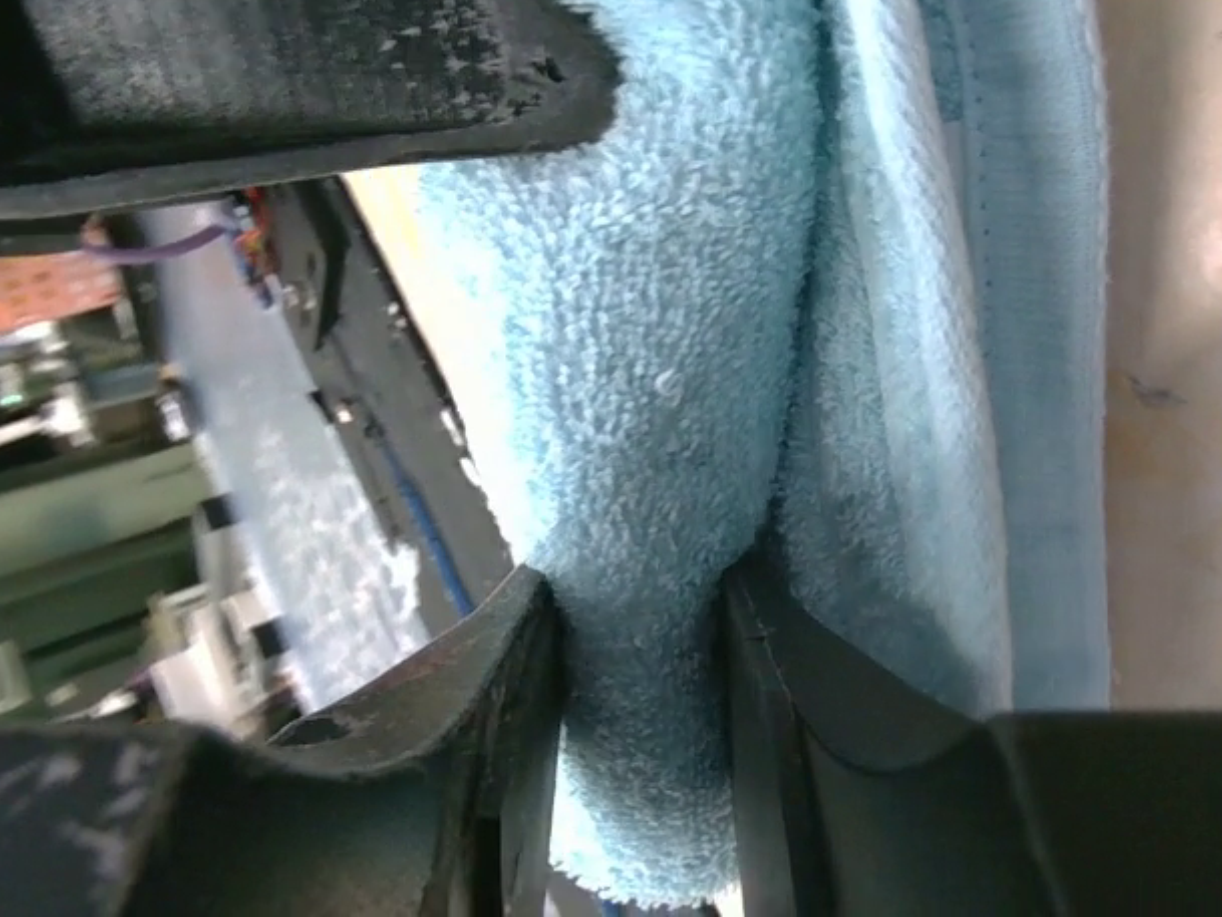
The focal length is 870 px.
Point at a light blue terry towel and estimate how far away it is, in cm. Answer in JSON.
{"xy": [783, 283], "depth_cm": 10.6}
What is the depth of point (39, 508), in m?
4.011
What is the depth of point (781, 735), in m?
0.076
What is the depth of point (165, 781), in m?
0.032
